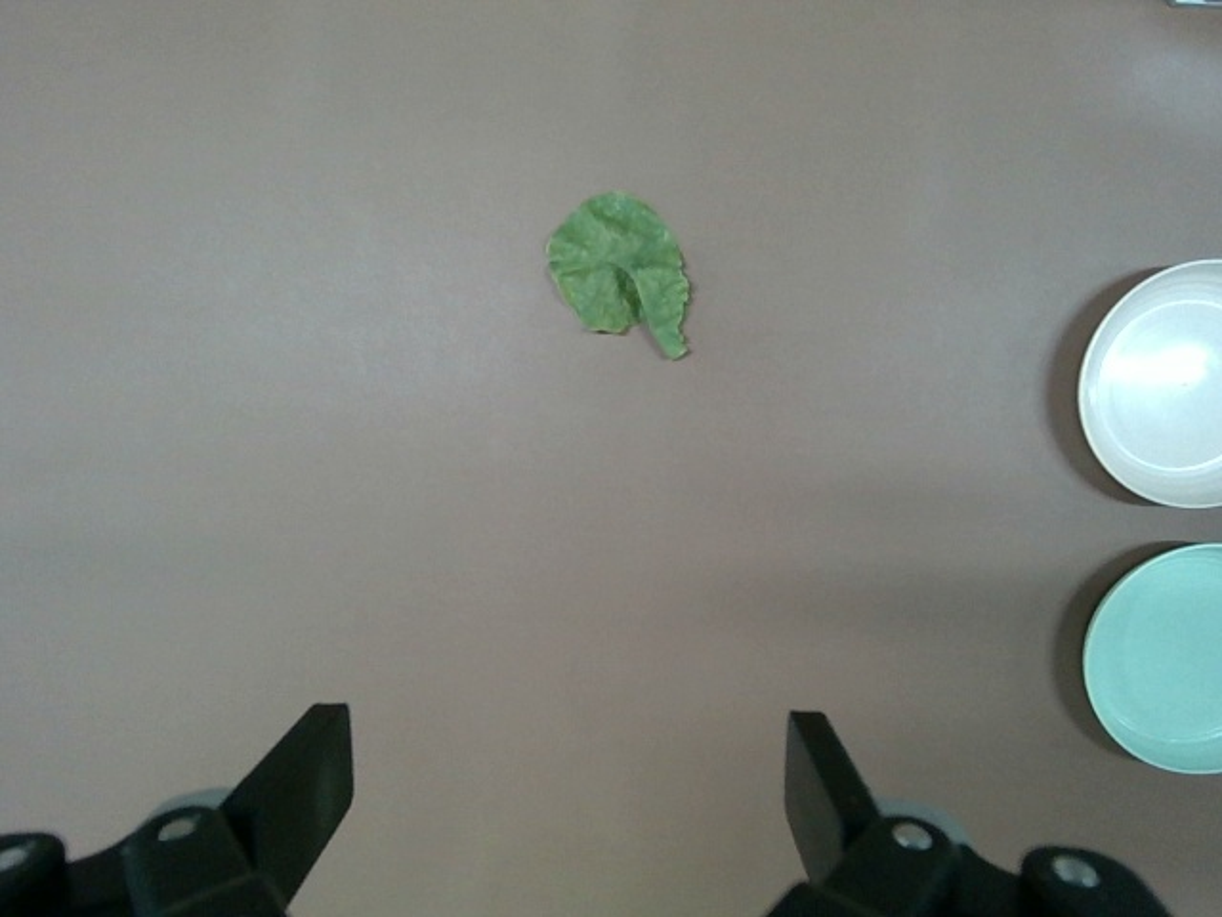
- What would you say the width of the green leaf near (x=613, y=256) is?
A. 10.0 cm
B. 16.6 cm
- A.
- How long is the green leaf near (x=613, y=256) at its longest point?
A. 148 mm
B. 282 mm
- A.
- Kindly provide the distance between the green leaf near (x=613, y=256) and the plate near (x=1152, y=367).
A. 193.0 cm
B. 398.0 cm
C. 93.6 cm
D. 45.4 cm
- D.
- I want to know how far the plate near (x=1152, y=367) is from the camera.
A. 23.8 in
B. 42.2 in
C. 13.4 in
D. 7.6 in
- A.
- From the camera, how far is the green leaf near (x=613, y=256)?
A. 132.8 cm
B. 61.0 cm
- B.
